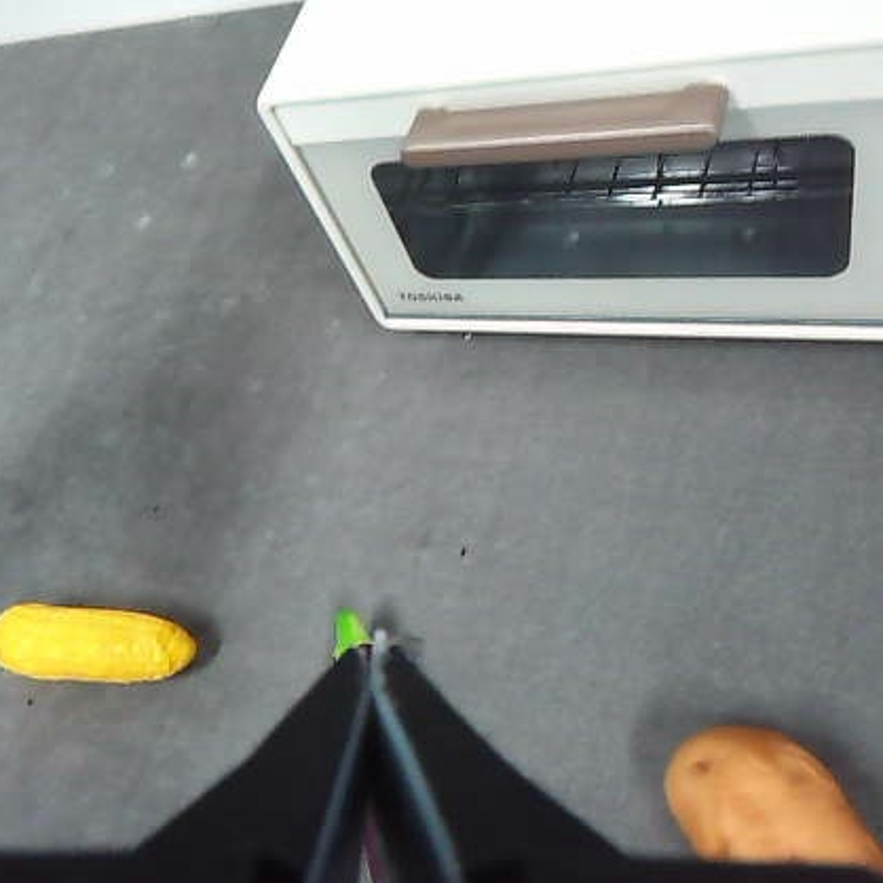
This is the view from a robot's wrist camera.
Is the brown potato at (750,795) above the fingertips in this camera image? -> No.
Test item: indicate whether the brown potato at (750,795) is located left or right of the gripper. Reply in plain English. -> To center on the brown potato at (750,795), the arm must translate right.
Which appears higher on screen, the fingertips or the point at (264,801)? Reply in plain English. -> In the photo, the fingertips appear higher than the point at (264,801).
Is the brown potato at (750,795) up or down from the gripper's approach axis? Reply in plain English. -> In the end effector's frame, pointing straight at the brown potato at (750,795) requires the gripper to move down.
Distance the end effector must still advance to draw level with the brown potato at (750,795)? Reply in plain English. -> Projected onto the approach axis, the distance from the fingertips to the brown potato at (750,795) comes to 0.181m.
